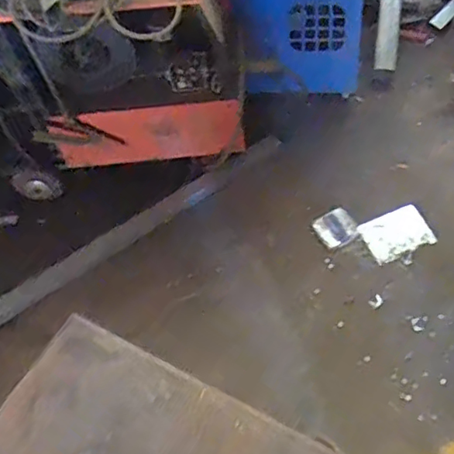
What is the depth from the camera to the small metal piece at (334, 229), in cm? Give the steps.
Edges: (318, 239), (353, 219)
Real span across the view ≈ 12.2 cm
Apparent span = √((353 − 318)² + (239 − 219)²) = 40 px
Focal length ≈ 550 px
Depth = focal length × real span / apparent span = 550 × 12.2 / 40 = 167.8 cm
